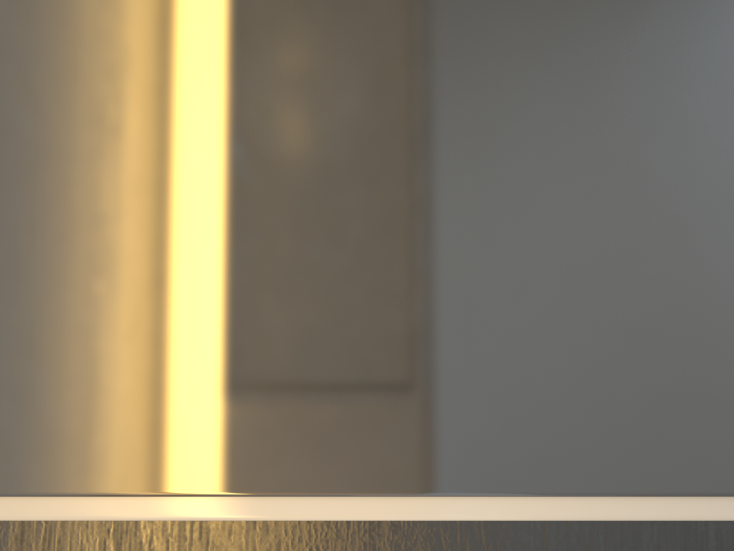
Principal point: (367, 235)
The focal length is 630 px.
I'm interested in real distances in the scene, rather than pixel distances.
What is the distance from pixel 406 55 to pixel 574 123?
0.23ft

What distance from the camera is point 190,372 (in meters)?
0.24

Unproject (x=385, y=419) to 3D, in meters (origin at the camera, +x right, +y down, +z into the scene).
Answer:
(0.01, 0.07, 0.24)

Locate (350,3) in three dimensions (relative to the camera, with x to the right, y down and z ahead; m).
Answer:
(-0.01, -0.09, 0.25)

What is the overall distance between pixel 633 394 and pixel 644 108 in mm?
111

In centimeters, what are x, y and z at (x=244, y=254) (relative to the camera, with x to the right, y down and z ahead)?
(-5, 1, 25)

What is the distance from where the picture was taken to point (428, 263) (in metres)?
0.25

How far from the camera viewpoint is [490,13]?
252 mm

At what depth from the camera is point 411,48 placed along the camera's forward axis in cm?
25

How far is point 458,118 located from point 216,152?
0.31 ft

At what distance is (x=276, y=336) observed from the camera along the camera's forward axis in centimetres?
24

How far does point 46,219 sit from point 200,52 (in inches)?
3.5

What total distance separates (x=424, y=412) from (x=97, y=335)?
0.13m

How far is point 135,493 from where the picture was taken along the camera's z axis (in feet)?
0.79

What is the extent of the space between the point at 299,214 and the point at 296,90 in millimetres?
49

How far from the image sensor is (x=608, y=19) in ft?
0.83

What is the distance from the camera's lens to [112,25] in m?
0.25

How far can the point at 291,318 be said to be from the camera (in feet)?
0.80
